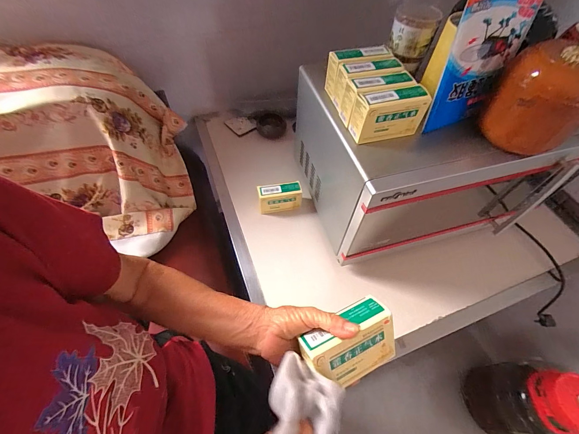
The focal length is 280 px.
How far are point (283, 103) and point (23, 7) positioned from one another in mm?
758

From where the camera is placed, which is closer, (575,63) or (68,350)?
(68,350)

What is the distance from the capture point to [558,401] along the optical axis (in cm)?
69.9

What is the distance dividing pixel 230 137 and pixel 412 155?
0.607 meters

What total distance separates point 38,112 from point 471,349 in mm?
1385

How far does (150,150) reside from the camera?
67.7cm

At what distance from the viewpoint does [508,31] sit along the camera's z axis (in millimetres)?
397

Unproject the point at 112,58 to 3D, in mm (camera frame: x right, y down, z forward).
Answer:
(-412, -369, 659)

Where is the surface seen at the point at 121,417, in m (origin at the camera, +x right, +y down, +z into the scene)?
(-0.146, 0.174, 0.246)

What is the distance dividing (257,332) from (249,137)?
69.7 centimetres

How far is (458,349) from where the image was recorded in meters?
1.020

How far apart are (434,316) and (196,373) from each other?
0.479 m

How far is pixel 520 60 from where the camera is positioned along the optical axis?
40.3cm

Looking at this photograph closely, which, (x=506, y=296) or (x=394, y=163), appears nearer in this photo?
(x=394, y=163)

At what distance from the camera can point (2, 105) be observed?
1.668ft

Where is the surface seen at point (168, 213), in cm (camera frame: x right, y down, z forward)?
(-28.8, -0.9, 67.3)

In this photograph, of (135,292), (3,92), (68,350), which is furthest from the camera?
(3,92)

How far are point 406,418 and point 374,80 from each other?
3.776 feet

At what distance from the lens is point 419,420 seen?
101.7 centimetres

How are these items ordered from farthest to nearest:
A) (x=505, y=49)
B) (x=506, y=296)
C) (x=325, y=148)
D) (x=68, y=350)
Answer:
(x=325, y=148)
(x=506, y=296)
(x=505, y=49)
(x=68, y=350)

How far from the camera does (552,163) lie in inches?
19.78

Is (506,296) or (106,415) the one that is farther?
(506,296)

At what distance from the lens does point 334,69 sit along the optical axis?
488 mm
